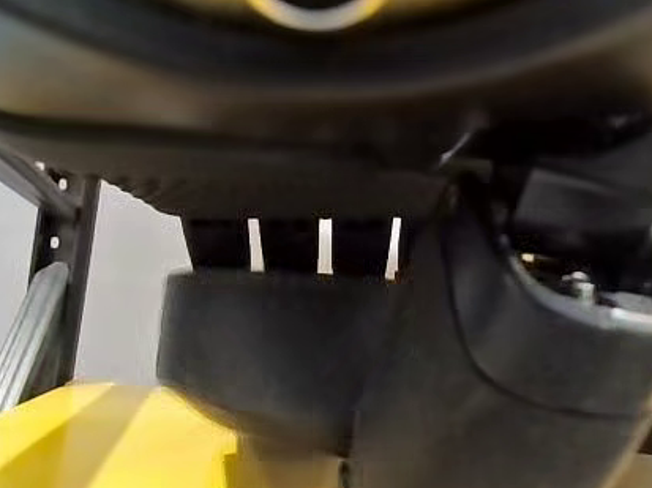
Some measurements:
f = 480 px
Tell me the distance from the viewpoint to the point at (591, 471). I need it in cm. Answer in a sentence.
I'd estimate 6 centimetres.
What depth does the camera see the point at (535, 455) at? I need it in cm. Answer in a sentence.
The point at (535, 455) sits about 6 centimetres away.
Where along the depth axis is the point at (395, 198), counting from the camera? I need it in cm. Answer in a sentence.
It's roughly 7 centimetres from the lens.
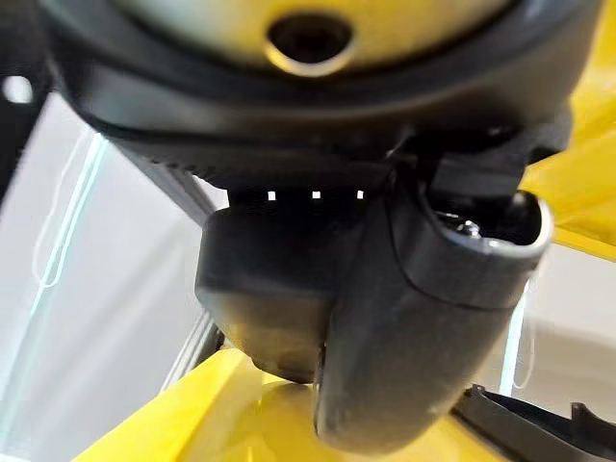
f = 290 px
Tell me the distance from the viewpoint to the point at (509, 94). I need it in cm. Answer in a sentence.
I'd estimate 5 centimetres.
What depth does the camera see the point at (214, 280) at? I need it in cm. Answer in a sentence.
The point at (214, 280) sits about 9 centimetres away.
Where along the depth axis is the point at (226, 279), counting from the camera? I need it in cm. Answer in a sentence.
It's roughly 9 centimetres from the lens.
